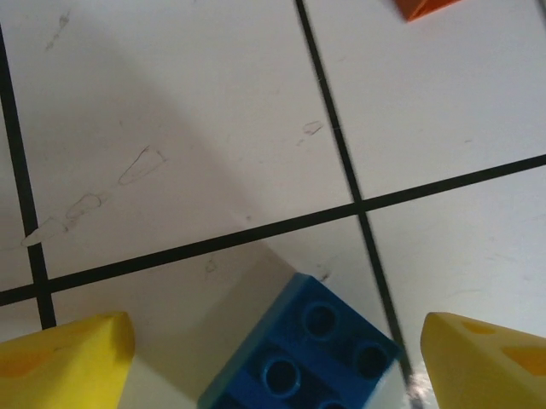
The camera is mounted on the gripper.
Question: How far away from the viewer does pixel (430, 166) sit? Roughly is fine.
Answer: 0.12 meters

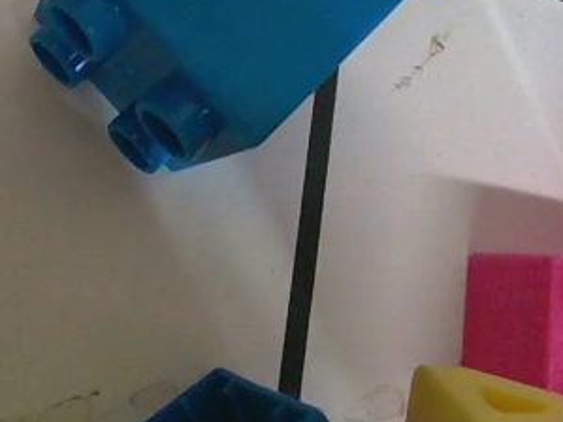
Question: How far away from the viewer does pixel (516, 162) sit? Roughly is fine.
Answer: 0.14 meters

